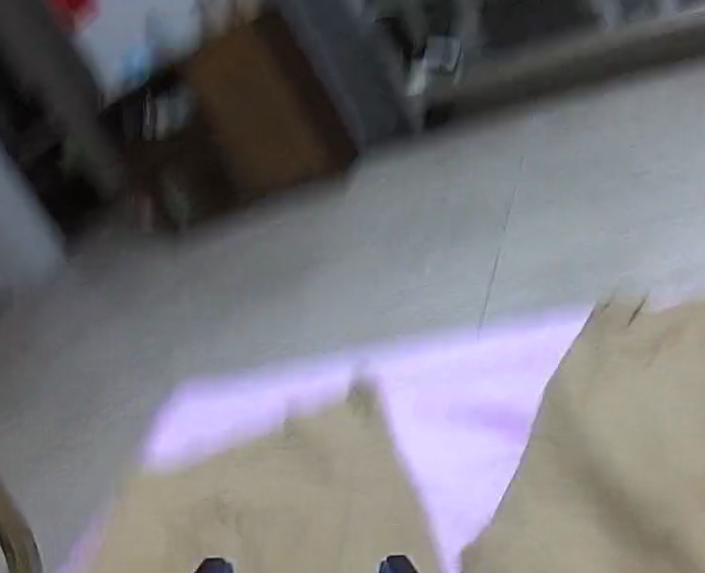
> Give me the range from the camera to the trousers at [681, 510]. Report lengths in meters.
Approximately 0.32 m.
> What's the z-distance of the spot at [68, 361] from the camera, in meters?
Approximately 2.25 m.
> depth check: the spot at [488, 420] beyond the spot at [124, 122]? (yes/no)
No.
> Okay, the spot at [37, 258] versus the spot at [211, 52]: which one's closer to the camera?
The spot at [211, 52].
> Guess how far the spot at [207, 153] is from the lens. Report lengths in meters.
Approximately 2.49 m.
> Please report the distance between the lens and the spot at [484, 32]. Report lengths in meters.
Approximately 2.21 m.
